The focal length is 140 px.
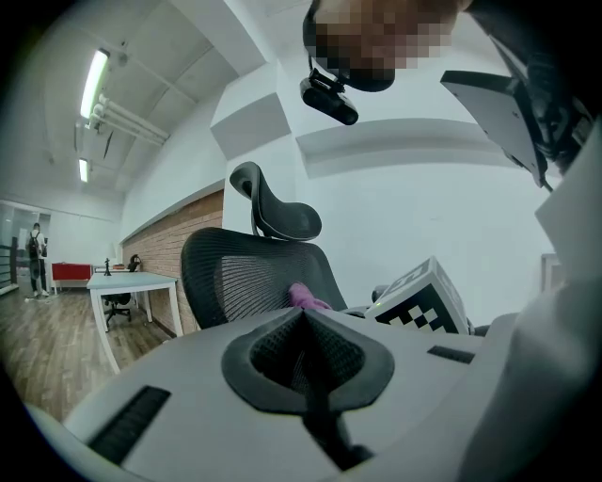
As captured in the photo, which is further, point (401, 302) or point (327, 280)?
point (327, 280)

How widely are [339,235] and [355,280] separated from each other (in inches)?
8.29

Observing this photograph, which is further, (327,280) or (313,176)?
(313,176)

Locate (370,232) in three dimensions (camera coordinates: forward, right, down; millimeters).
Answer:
(582, 314, -27)

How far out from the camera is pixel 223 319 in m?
0.118

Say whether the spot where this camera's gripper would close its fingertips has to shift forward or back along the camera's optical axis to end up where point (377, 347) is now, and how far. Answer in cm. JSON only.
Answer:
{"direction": "back", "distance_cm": 5.9}

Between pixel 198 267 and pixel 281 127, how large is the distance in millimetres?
685

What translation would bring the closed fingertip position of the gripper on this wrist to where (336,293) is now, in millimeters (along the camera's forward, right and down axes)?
(390, 133, 148)

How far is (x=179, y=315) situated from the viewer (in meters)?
1.047

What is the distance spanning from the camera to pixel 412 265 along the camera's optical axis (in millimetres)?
503

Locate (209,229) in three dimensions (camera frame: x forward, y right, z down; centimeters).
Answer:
(15.3, -10.6, -1.2)

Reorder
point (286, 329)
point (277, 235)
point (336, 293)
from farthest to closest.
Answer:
1. point (336, 293)
2. point (277, 235)
3. point (286, 329)

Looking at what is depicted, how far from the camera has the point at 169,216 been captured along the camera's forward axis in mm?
1291

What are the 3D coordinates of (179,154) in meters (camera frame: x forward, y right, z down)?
(1.127, -1.290, -0.914)

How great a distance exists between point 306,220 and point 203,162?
101.9cm

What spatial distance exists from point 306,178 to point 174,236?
4.848ft

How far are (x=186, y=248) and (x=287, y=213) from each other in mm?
257

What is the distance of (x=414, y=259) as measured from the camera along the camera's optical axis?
19.79 inches

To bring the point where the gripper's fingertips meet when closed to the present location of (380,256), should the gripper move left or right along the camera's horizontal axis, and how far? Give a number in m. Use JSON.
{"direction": "right", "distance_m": 0.344}

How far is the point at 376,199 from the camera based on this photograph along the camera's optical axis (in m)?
0.582

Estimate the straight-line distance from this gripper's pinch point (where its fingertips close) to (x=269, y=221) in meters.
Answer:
0.157

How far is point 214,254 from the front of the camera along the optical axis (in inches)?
5.75

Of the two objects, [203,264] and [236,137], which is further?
[236,137]

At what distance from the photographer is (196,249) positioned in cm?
12.1

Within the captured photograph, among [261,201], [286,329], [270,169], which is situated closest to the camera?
[286,329]

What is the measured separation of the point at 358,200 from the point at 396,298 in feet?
1.954

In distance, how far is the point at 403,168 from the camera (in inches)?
21.34
